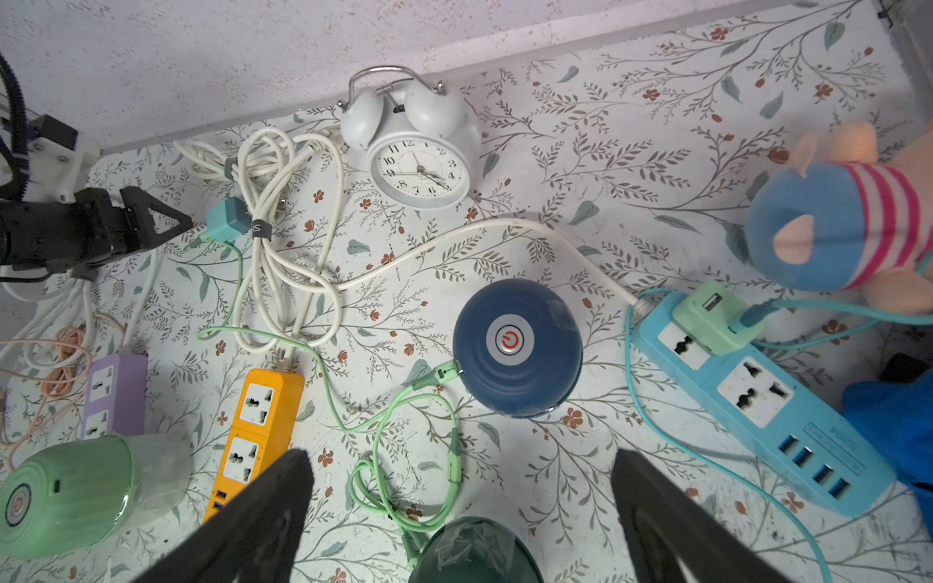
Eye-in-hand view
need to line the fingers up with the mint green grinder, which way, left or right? left
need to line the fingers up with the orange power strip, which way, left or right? left
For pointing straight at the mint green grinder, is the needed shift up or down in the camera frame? down
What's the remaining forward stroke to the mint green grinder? 11.5 cm
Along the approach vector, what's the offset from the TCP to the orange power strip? 17.8 cm
